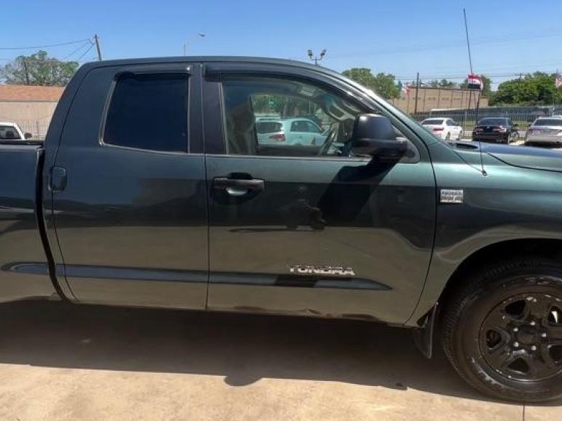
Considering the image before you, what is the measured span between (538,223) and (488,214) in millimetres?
259

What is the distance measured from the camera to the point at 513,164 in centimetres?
298

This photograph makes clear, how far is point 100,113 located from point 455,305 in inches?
92.0

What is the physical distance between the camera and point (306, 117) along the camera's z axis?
3.10 metres

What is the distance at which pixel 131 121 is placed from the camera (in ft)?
10.1

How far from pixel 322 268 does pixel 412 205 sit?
592 millimetres

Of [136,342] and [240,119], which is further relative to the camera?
[136,342]

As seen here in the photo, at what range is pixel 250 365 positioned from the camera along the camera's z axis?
3410mm

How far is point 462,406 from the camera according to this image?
304 cm

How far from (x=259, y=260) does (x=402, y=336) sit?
5.14 feet

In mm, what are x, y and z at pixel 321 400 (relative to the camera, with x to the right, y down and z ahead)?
(225, 1103, 3022)

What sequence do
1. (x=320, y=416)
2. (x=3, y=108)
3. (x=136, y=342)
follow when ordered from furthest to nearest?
(x=3, y=108), (x=136, y=342), (x=320, y=416)

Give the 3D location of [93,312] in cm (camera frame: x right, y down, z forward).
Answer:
(-159, 86, 429)

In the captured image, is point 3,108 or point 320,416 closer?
point 320,416

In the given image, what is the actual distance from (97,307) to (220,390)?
182 centimetres

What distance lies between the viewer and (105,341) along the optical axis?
3.71 metres

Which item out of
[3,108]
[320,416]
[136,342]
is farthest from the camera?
[3,108]

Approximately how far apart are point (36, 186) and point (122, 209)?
540 millimetres

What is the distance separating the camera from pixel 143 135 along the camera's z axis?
304cm

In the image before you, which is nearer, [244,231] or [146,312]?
[244,231]

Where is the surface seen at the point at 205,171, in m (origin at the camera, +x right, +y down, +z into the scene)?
(-0.43, -0.22, 2.92)

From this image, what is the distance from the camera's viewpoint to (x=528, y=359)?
305 centimetres

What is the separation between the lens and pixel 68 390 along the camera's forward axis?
10.0 ft
